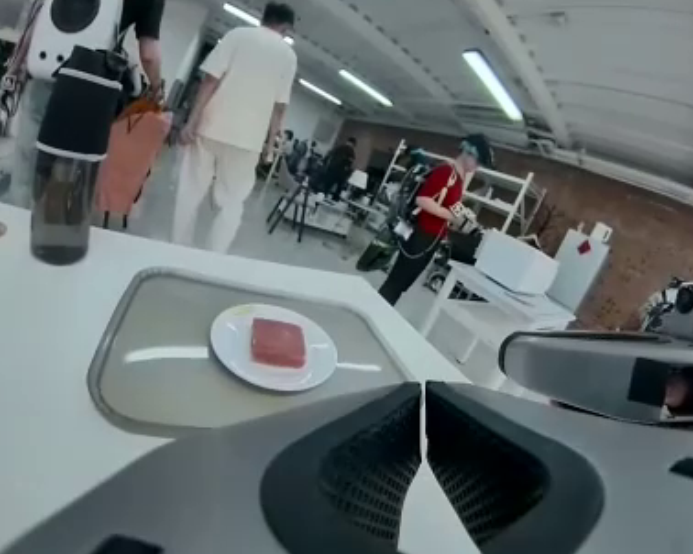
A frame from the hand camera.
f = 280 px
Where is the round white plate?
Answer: The plate is on a grey tray on the white table.
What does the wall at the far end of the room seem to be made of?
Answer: Brown brick, by the look of it
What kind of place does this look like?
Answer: A busy indoor workshop or lab
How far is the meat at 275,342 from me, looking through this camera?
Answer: approx. 33 cm
